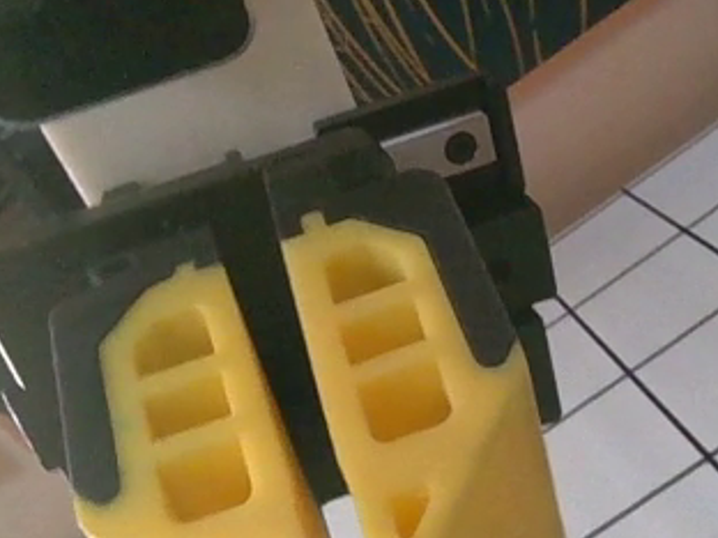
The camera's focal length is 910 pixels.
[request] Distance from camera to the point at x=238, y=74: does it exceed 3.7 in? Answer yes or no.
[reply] yes
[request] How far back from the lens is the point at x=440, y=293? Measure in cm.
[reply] ~12.1 cm
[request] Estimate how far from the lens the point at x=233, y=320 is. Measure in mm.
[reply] ~126 mm
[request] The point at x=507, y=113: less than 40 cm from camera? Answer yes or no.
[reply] yes
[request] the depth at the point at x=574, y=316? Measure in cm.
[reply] ~65.6 cm
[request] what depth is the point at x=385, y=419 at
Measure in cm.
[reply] ~11.4 cm
